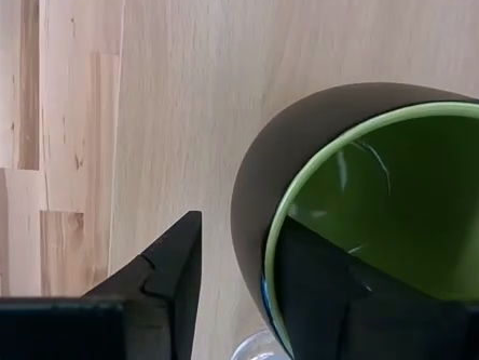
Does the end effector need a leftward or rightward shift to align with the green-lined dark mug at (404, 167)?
Right!

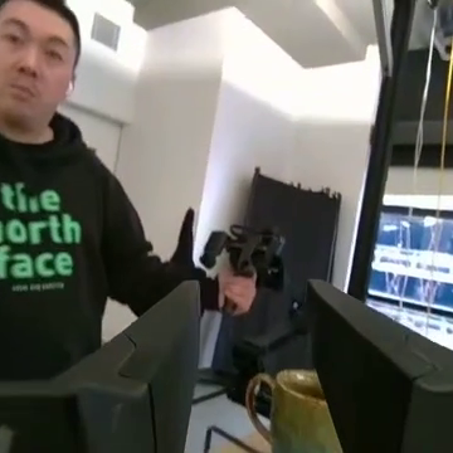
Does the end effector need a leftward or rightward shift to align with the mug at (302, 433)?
Right!

